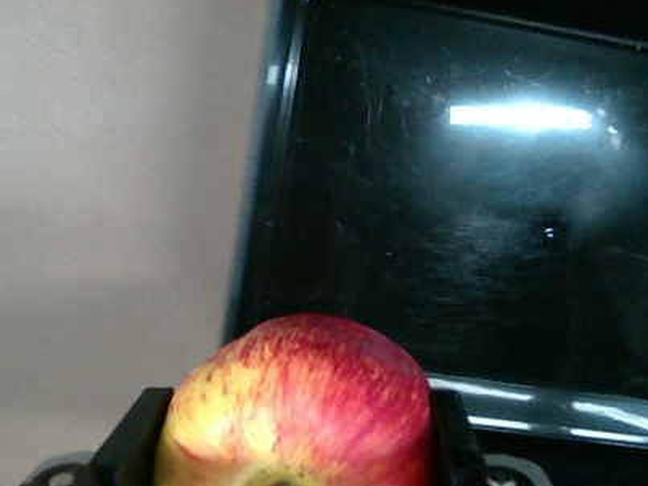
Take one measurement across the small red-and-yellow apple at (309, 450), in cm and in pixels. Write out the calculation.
Actual size ≈ 5.8 cm
Endpoints: (158, 450), (433, 450)
Size in the image = 433 - 158 = 275 px
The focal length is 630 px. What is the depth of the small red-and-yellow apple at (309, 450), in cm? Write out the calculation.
Distance from the camera = focal length × actual size / size in the image = 630 × 5.8 / 275 = 13.3 cm
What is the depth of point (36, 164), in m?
0.313
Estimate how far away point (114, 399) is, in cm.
32.6
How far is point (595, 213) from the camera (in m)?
0.335
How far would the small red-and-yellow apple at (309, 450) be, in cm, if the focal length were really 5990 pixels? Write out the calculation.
Distance from the camera = focal length × actual size / size in the image = 5990 × 5.8 / 275 = 126.3 cm
